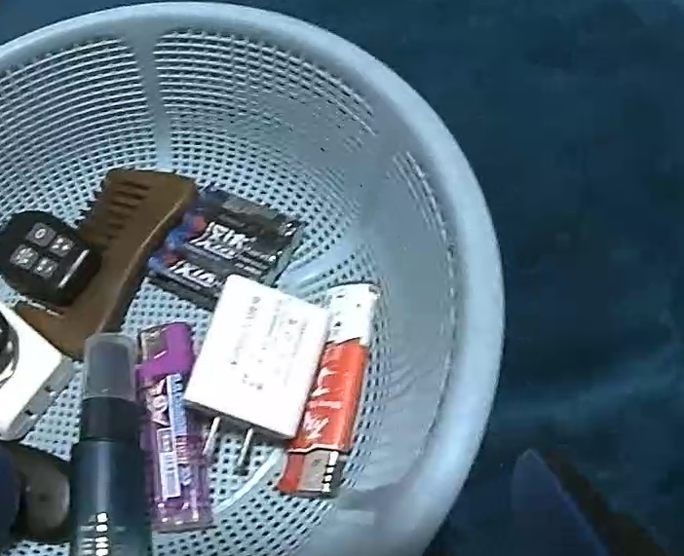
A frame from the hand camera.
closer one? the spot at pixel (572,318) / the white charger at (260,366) the white charger at (260,366)
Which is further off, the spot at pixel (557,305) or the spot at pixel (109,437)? the spot at pixel (557,305)
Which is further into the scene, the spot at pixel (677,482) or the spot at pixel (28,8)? the spot at pixel (28,8)
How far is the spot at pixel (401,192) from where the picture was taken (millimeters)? ~200 mm
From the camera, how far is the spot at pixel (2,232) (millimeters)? ~242 mm
